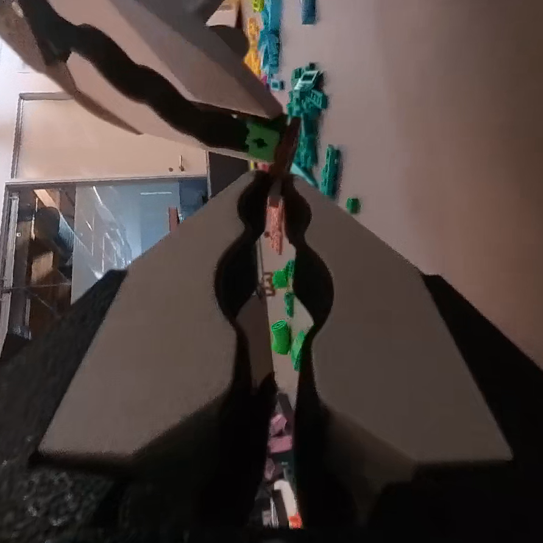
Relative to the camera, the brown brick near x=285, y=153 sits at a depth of 0.146 m.
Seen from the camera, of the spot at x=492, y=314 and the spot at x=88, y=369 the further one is the spot at x=492, y=314.
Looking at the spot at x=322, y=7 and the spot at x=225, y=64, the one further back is the spot at x=322, y=7.
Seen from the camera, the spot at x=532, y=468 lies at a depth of 0.066 m.
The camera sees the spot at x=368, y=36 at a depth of 0.193 m.
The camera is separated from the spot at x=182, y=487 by 0.073 m.
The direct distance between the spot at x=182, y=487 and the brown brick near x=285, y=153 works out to 0.100 m.
